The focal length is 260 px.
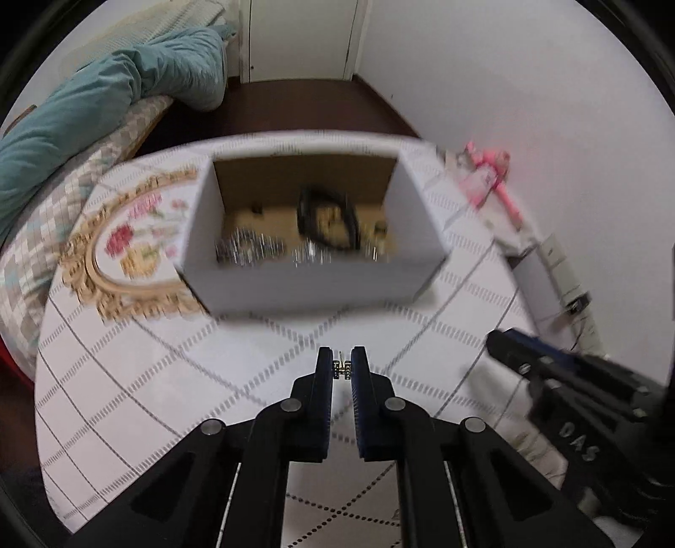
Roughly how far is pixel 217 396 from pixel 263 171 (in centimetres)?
18.8

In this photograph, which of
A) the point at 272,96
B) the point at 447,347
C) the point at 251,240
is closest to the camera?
the point at 447,347

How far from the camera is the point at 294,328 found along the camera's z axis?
194 mm

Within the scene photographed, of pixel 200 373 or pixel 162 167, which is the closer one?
pixel 200 373

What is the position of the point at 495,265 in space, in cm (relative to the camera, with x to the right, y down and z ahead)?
(17.7, -2.4, 25.7)

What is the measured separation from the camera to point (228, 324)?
0.612ft

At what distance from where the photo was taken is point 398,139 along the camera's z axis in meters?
0.361

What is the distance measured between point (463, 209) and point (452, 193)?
0.096 ft

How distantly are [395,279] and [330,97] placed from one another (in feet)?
5.787

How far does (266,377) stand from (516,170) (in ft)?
2.843

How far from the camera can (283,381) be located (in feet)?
0.569

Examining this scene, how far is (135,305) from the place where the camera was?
0.178 m

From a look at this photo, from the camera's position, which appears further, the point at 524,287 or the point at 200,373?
the point at 524,287

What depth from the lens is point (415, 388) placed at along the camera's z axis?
183mm

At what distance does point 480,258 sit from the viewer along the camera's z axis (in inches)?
10.17

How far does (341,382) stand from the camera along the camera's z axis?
18.0 centimetres

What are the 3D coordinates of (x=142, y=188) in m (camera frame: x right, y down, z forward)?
(-0.256, -0.127, 0.246)

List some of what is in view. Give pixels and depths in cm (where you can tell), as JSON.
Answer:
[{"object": "small silver earring", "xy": [342, 369]}, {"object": "teal blanket", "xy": [85, 106]}, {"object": "open white cardboard box", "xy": [312, 283], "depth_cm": 16.5}]
